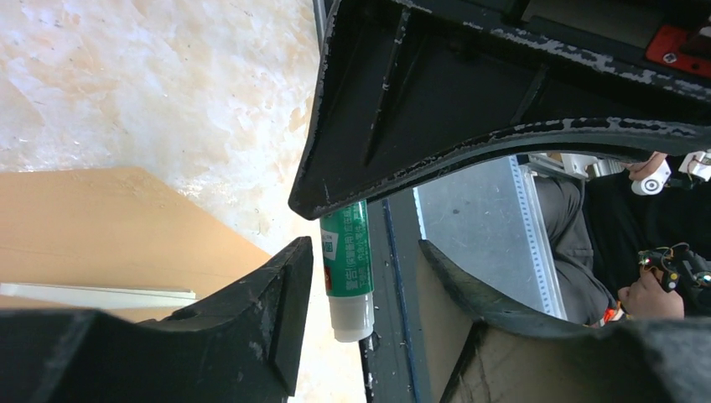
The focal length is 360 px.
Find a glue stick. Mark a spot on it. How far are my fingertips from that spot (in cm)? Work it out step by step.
Where the fingertips would meet: at (361, 248), depth ≈ 14.9 cm
Glue stick: at (344, 224), depth ≈ 13.7 cm
Forward = object depth − fingertip depth = 13.7 − 14.9 = -1.2 cm
Right of the fingertips ≈ -0.7 cm
Down from the fingertips ≈ -1.1 cm
Distance = √(forward² + right² + down²) = √((-1.2)² + (-0.7)² + (-1.1)²) = 1.8 cm
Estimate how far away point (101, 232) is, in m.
0.21
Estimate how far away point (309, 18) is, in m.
0.40
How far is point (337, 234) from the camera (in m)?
0.14
